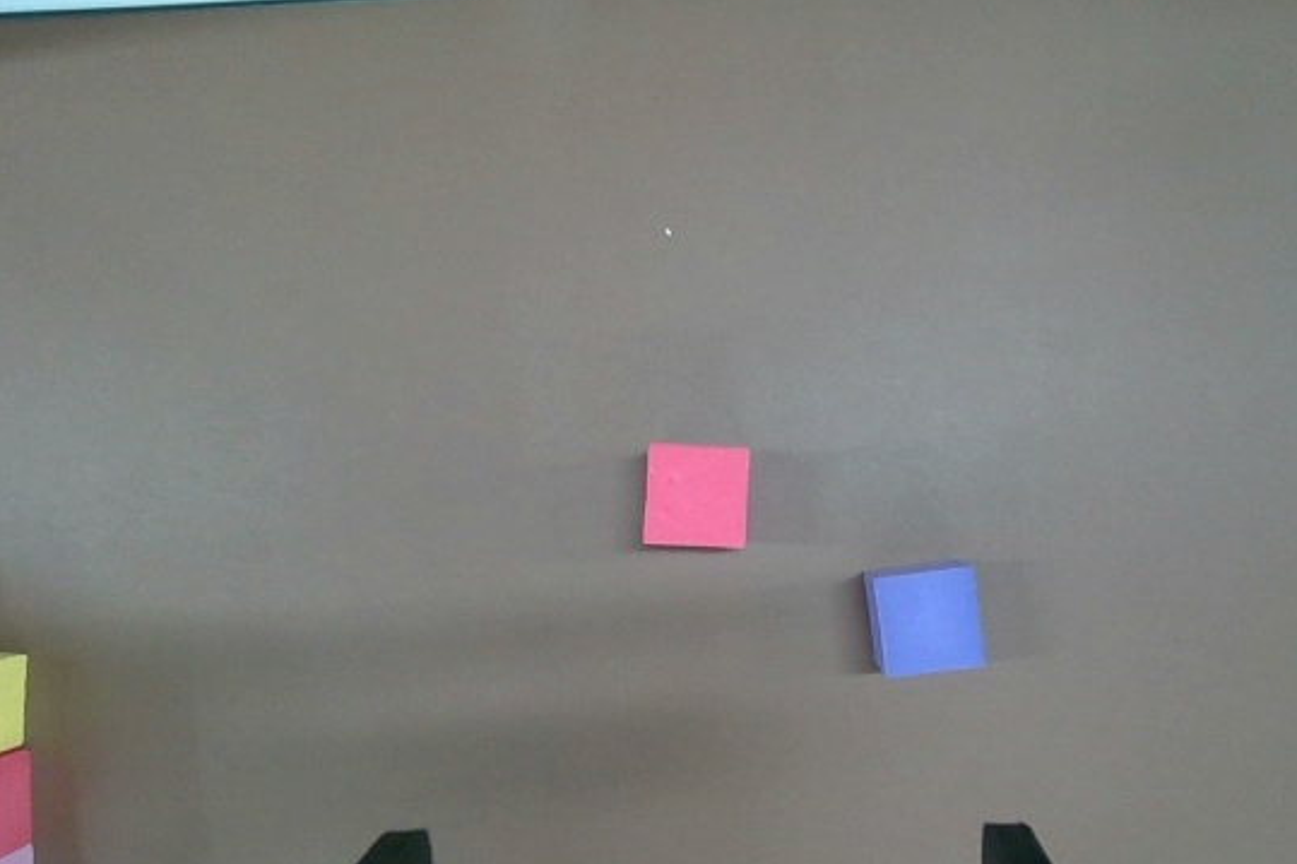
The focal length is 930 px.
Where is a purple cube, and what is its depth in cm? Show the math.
Location: (922, 622)
Endpoints: (869, 627), (981, 612)
Apparent size = sqrt((981 - 869)^2 + (627 - 612)^2) = 113 px
Physical size ≈ 6.6 cm
Depth = focal length * physical size / apparent size = 930 * 6.6 / 113 = 54.3 cm
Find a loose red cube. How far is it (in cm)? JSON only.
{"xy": [696, 499], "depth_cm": 54.4}
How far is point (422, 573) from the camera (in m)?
0.602
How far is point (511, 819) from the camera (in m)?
0.603
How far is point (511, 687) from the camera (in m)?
0.603
